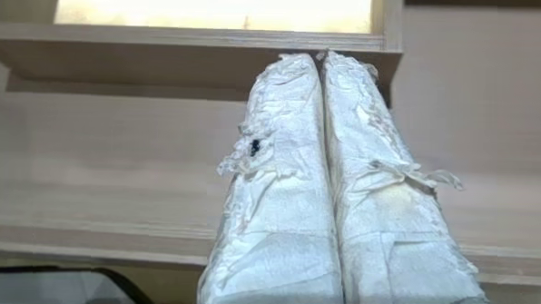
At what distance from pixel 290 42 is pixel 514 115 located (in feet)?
0.827

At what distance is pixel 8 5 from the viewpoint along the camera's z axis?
567 mm

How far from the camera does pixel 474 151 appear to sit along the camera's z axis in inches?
23.05

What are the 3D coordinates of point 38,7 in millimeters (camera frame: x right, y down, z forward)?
(-249, -155, 619)

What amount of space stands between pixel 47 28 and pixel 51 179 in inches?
6.30

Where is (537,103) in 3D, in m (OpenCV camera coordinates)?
(0.272, -0.049, 0.595)

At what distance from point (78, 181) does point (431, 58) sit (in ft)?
1.264

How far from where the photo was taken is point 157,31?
51.5 centimetres

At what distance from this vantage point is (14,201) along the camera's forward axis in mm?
595

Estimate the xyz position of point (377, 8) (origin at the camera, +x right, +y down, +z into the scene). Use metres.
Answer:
(0.103, -0.139, 0.560)

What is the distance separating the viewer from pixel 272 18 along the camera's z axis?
2.107 feet

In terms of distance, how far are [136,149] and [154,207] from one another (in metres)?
0.063

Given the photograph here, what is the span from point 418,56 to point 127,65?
29.9cm

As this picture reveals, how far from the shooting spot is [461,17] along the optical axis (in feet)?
2.039

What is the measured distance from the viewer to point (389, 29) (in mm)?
512

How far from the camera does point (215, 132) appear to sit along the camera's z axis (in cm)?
59.5

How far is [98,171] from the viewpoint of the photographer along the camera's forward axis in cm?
59.5
